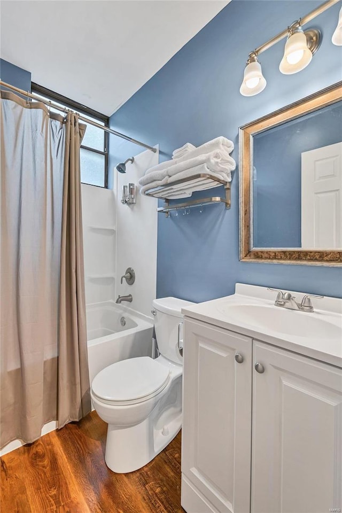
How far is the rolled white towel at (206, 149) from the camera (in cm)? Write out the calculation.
Edges: (173, 153), (234, 144)
Physical size: about 35.9 cm
Size in pixels = sqrt((234 - 173)^2 + (153 - 144)^2) = 62 px
Focal length: about 230 px
Depth = focal length * physical size / size in pixels = 230 * 35.9 / 62 = 133.2 cm
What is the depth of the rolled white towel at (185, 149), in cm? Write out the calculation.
Edges: (171, 158), (193, 145)
Physical size: about 16.9 cm
Size in pixels = sqrt((193 - 171)^2 + (158 - 145)^2) = 26 px
Depth = focal length * physical size / size in pixels = 230 * 16.9 / 26 = 149.5 cm
